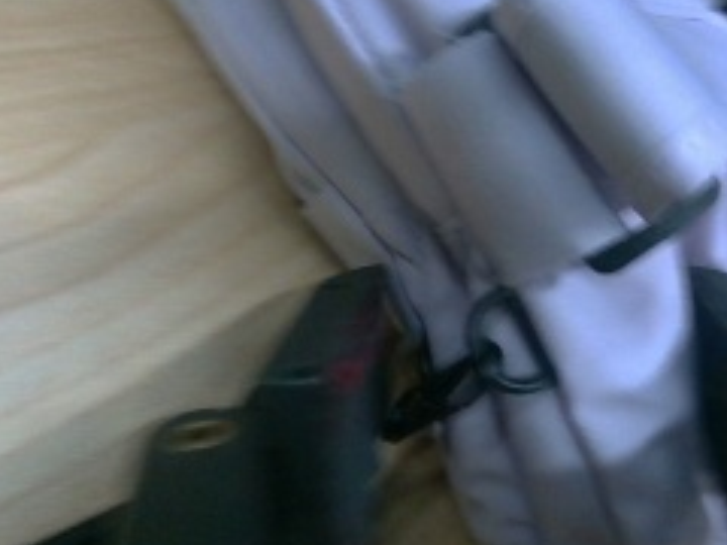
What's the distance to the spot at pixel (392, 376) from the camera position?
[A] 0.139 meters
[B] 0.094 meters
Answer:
B
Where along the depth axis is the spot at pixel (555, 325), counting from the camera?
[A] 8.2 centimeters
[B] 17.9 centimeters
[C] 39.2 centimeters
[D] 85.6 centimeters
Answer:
A
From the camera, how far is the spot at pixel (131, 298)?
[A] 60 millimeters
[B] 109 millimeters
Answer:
B
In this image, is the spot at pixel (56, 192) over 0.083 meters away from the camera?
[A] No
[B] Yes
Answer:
B
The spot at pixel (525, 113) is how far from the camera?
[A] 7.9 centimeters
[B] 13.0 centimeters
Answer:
A
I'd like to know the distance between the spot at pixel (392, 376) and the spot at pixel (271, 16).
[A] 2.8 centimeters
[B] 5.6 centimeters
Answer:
B
